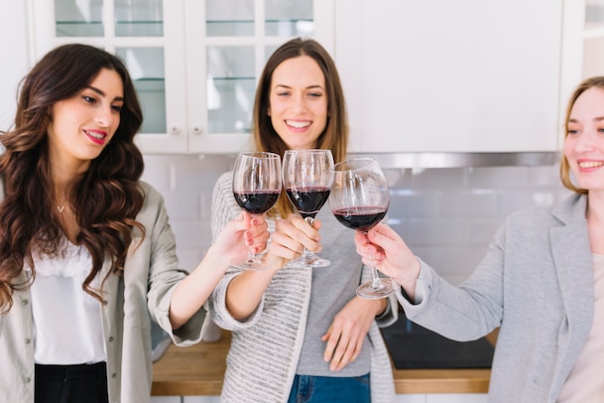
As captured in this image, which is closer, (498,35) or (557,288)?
(557,288)

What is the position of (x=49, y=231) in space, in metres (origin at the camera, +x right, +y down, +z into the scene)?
(-0.60, 0.07, 1.26)

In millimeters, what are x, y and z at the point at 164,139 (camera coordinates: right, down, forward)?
(-423, -190, 1619)

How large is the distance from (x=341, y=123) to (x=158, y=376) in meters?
0.87

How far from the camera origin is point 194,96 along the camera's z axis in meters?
1.60

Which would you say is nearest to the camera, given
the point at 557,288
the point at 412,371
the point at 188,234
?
the point at 557,288

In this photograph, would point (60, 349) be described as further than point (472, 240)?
No

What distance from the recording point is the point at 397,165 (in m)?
1.62

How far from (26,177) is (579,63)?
5.17 feet

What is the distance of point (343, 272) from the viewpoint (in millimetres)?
1349

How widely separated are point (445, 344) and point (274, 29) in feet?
3.69

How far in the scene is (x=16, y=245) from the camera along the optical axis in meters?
1.24

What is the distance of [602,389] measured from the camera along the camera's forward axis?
44.2 inches

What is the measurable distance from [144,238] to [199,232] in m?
0.71

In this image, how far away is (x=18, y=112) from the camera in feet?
4.23

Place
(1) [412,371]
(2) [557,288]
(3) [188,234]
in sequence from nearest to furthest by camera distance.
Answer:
(2) [557,288] → (1) [412,371] → (3) [188,234]

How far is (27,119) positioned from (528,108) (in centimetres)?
139

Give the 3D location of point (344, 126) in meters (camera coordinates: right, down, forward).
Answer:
(0.12, -0.20, 1.43)

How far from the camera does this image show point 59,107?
1.27 metres

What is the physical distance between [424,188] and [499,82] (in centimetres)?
56

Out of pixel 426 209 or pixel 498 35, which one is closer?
pixel 498 35

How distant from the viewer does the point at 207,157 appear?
6.60 ft

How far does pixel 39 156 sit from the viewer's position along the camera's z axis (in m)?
1.32
